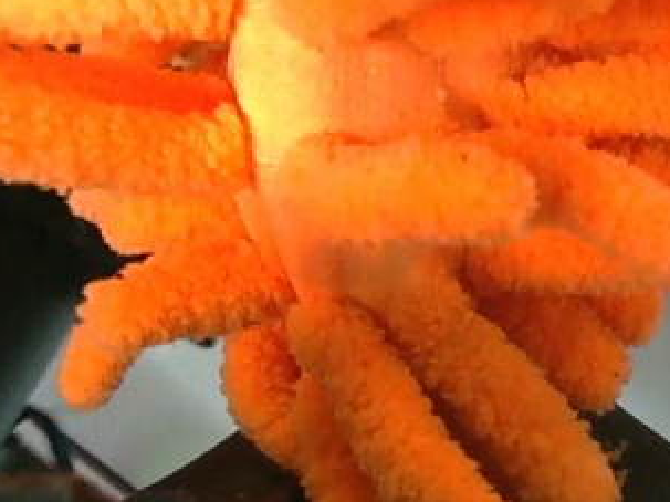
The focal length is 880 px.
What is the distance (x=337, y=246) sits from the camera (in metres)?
0.074

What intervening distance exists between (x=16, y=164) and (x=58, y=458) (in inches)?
12.60

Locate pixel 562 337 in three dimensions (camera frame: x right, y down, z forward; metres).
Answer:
(0.021, 0.008, 0.080)

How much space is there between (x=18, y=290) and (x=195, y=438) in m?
0.204

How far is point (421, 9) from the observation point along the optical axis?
6.7 centimetres

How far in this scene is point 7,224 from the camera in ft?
0.524

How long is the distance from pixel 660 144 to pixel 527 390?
0.086 feet

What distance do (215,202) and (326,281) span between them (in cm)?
1.5

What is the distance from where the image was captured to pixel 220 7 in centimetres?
7.4

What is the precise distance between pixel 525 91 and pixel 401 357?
26 millimetres

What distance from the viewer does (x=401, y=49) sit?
2.81 inches

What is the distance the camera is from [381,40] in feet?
0.232

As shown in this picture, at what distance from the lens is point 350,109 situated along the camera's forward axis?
7.2cm

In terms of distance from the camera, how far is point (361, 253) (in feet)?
0.243

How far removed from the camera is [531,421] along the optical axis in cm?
7.3

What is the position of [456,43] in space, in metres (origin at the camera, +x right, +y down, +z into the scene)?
(0.010, -0.017, 0.070)

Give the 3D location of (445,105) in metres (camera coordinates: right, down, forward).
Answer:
(0.010, -0.013, 0.075)

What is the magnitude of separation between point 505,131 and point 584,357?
0.023 metres
